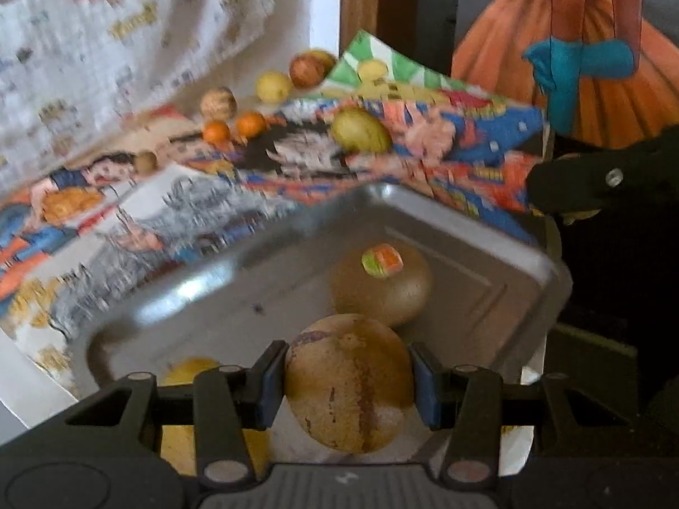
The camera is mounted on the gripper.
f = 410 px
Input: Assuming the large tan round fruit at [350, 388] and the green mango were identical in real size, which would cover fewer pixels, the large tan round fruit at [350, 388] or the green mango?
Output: the green mango
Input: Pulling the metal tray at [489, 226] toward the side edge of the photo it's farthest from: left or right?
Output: left
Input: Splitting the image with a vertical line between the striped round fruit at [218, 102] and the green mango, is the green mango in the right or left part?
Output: right
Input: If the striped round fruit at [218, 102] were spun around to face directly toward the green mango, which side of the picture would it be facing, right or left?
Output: right
